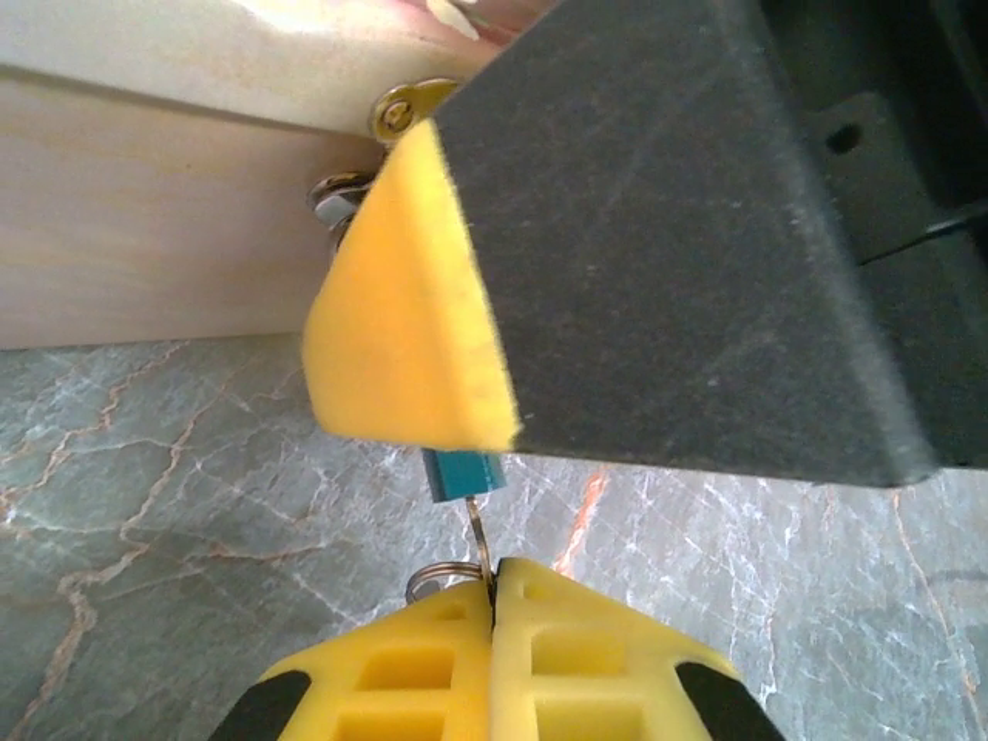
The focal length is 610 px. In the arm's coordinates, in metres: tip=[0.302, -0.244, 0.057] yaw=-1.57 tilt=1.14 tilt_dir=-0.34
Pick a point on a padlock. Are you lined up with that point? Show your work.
Padlock: pixel (465, 473)
Going straight down, the gripper lands at: (494, 596)
Gap right in the image ≈ -0.015 m
Gap up in the image ≈ 0.012 m
Image right, in the arm's axes = (cos(yaw), sin(yaw)) = (cos(-1.57), sin(-1.57)) = (0.001, -1.000)
Image up, in the arm's axes = (-sin(yaw), cos(yaw)) = (1.000, 0.001)
Move = gap right · image right + gap up · image up = -0.015 · (0.001, -1.000) + 0.012 · (1.000, 0.001) = (0.012, 0.015) m
Target = tip + move = (0.302, -0.244) + (0.012, 0.015) = (0.314, -0.229) m
Distance to move = √(0.012² + 0.015²) = 0.019 m
Lined up (within 0.02 m)? 0.019 < 0.02, so yes
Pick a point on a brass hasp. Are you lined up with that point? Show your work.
Brass hasp: pixel (405, 110)
Going straight down, the gripper lands at: (494, 596)
Gap right in the image ≈ -0.038 m
Gap up in the image ≈ 0.050 m
Image right, in the arm's axes = (cos(yaw), sin(yaw)) = (cos(-1.57), sin(-1.57)) = (0.001, -1.000)
Image up, in the arm's axes = (-sin(yaw), cos(yaw)) = (1.000, 0.001)
Move = gap right · image right + gap up · image up = -0.038 · (0.001, -1.000) + 0.050 · (1.000, 0.001) = (0.050, 0.038) m
Target = tip + move = (0.302, -0.244) + (0.050, 0.038) = (0.352, -0.206) m
Distance to move = √(0.050² + 0.038²) = 0.063 m
Lined up (within 0.02 m)? 0.063 ≥ 0.02, so no
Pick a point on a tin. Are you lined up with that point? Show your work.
Tin: pixel (155, 232)
Going straight down, the gripper lands at: (494, 596)
Gap right in the image ≈ -0.061 m
Gap up in the image ≈ 0.046 m
Image right, in the arm's axes = (cos(yaw), sin(yaw)) = (cos(-1.57), sin(-1.57)) = (0.001, -1.000)
Image up, in the arm's axes = (-sin(yaw), cos(yaw)) = (1.000, 0.001)
Move = gap right · image right + gap up · image up = -0.061 · (0.001, -1.000) + 0.046 · (1.000, 0.001) = (0.046, 0.061) m
Target = tip + move = (0.302, -0.244) + (0.046, 0.061) = (0.348, -0.183) m
Distance to move = √(0.046² + 0.061²) = 0.076 m
Lined up (within 0.02 m)? 0.076 ≥ 0.02, so no
